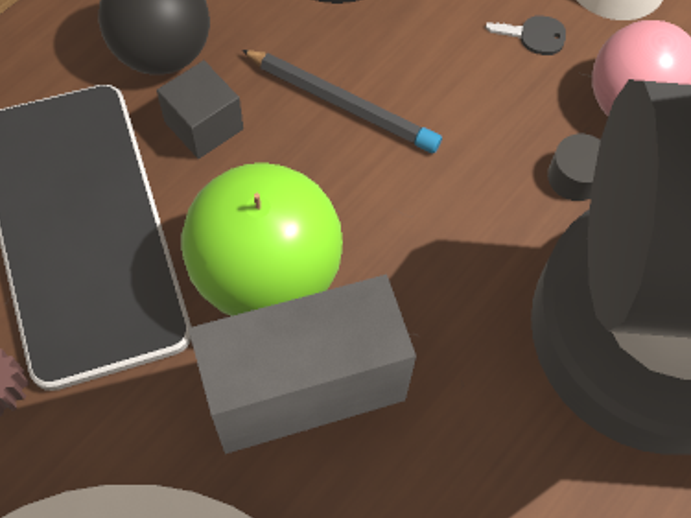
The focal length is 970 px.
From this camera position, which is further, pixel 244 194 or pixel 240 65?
pixel 240 65

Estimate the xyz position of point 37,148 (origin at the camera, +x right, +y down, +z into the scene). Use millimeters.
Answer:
(-157, -56, 506)

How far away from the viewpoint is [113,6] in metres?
0.495

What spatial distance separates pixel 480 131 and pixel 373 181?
0.066 m

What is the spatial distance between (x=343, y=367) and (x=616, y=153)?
0.139m

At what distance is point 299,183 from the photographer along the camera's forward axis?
0.438 metres

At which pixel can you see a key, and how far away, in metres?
(535, 34), 0.552 metres

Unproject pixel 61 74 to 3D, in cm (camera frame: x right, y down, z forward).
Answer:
(-15.3, -9.9, 53.7)

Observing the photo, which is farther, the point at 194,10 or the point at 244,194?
the point at 194,10

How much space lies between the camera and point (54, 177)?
0.499 m

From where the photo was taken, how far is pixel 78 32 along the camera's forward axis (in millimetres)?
549

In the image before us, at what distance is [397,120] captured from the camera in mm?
517

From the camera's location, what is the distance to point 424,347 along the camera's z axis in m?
0.471

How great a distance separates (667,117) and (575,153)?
0.547 ft

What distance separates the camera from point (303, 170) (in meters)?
0.513

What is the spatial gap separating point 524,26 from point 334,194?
0.501 ft

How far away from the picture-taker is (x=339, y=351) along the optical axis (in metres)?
0.405

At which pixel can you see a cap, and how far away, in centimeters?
[573, 166], 49.5 centimeters

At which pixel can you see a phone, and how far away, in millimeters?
(80, 238), 484 millimeters
